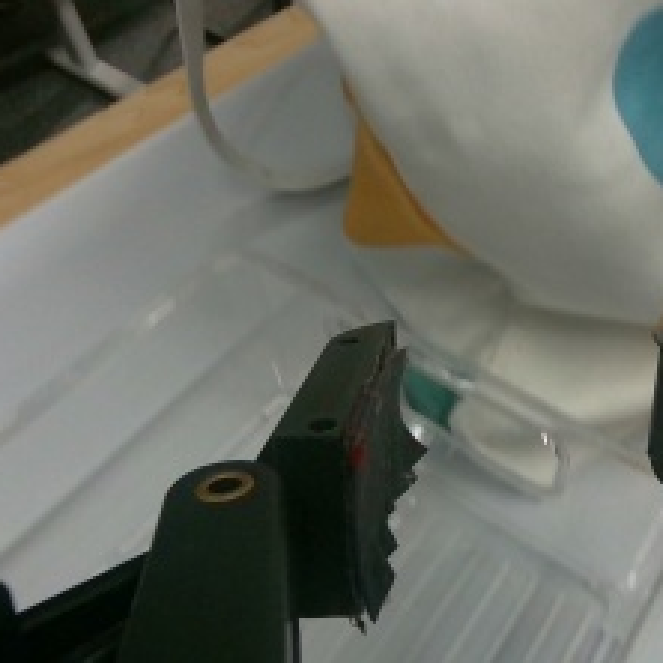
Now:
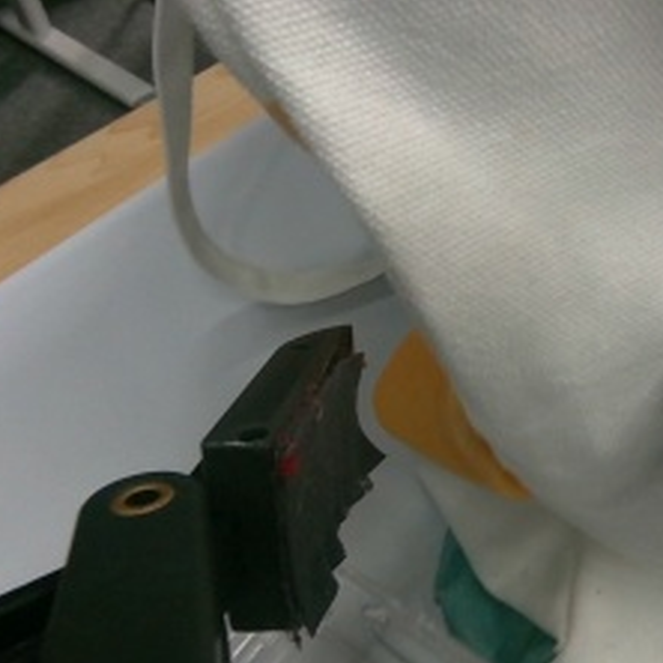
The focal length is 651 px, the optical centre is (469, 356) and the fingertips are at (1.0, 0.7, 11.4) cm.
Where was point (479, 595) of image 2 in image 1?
[422, 375]
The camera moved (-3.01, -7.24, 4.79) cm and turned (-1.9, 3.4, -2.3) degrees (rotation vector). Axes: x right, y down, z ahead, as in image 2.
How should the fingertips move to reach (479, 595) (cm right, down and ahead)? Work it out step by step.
Match in image 1: (422, 375)
Lens distortion: small
Without the rotation = (422, 375) rotated by (1.9, -3.4, 2.3) degrees = (383, 351)
Disparity in y = 351 - 595 = -244 px
Pixels from centre = 351 - 356 = -5 px
Depth = (focal length × move down - pixels from centre × move ahead) / disparity = (651 × (-7.24) - (-5) × 4.79) / (-244) = (-4713.24 - (-23.95)) / (-244) = -4689.29 / (-244) = 19.2 cm
Right of the camera = (x - centre x) × depth / focal length = (479 - 469) × 19.2 / 651 = 0.3 cm
Down from the camera = (y - centre y) × depth / focal length = (595 - 356) × 19.2 / 651 = 7.0 cm
From the fingertips = (right, down, depth) - fingertips = (0.3, 7.0, 19.2) - (1.0, 0.7, 11.4) = (-0.7, 6.3, 7.8) cm
Between the fingers? no
